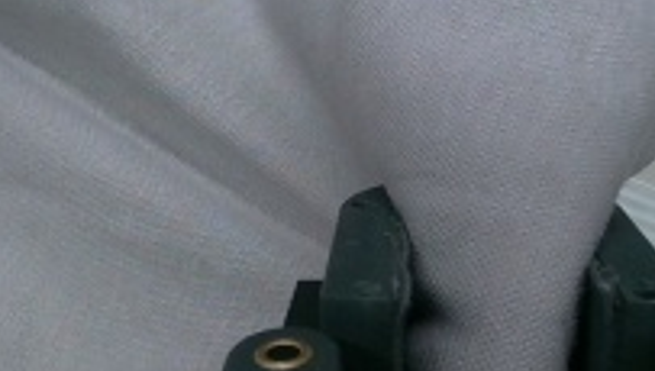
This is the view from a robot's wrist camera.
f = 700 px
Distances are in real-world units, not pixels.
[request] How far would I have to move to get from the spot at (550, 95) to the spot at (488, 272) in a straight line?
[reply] My estimate is 2.2 centimetres.
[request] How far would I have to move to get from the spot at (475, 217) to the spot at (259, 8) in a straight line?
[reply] My estimate is 6.8 centimetres.
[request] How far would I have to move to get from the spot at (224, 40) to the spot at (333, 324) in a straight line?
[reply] My estimate is 7.5 centimetres.
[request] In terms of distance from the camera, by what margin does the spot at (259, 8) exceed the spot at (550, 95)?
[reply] The spot at (259, 8) is farther by 5.3 centimetres.
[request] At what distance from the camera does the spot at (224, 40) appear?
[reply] Depth: 13.5 centimetres.
